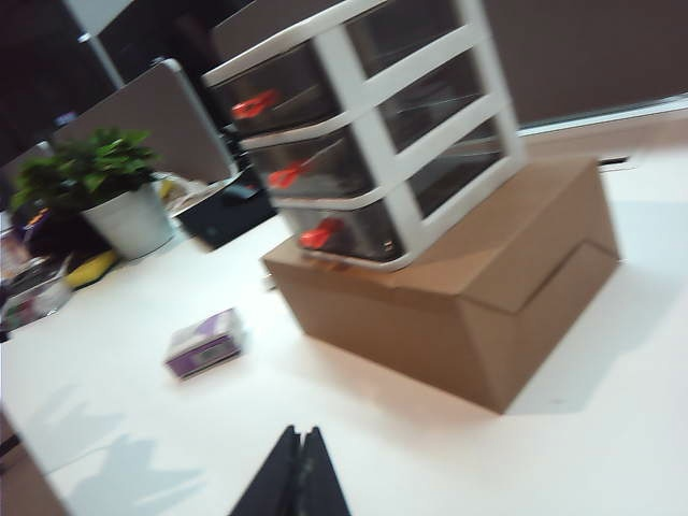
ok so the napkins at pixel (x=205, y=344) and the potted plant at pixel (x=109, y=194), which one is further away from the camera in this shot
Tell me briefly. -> The potted plant.
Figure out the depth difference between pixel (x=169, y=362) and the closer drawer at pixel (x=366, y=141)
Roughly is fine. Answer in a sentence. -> Pixel (x=169, y=362) sits 20 centimetres further back.
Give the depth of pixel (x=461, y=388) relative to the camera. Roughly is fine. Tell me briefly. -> Somewhere near 32 centimetres.
